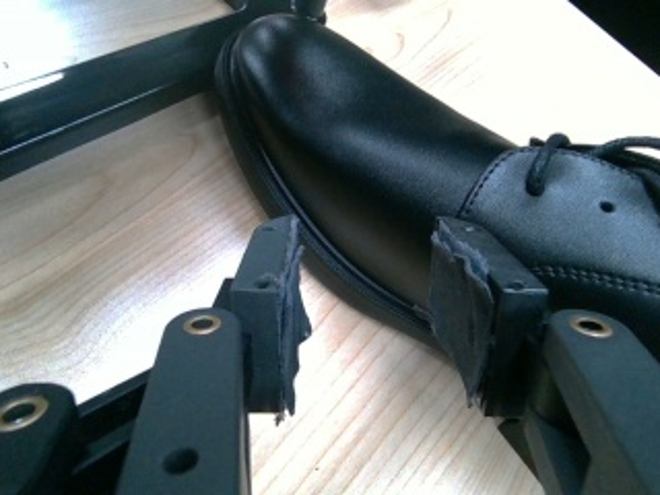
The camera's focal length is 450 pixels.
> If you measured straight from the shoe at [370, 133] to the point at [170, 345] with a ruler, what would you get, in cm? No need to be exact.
12 cm
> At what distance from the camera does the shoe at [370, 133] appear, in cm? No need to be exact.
The camera is 16 cm from the shoe at [370, 133].
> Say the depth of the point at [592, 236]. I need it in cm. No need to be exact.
The point at [592, 236] sits about 10 cm away.
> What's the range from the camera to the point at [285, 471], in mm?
It's roughly 149 mm from the lens.
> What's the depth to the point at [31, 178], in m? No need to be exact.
The camera is 0.17 m from the point at [31, 178].
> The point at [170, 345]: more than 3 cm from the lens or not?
Yes
